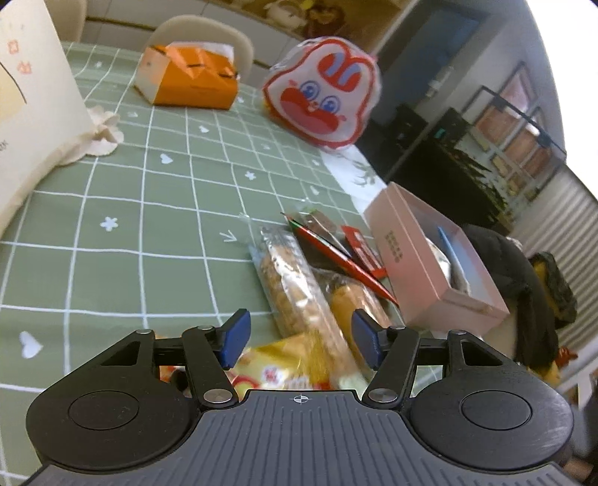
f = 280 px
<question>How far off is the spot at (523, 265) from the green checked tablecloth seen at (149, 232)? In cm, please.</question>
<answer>Measured in 3D, the distance from the green checked tablecloth seen at (149, 232) to the spot at (523, 265) is 82.9 cm.</answer>
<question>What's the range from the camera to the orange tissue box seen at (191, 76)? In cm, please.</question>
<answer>The z-distance from the camera to the orange tissue box seen at (191, 76) is 31.6 cm.</answer>
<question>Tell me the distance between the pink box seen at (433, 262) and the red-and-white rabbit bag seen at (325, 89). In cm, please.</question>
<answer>The red-and-white rabbit bag seen at (325, 89) lies at a distance from the pink box seen at (433, 262) of about 36.3 cm.</answer>
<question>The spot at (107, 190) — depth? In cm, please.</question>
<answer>From the lens, the spot at (107, 190) is about 18.8 cm away.</answer>
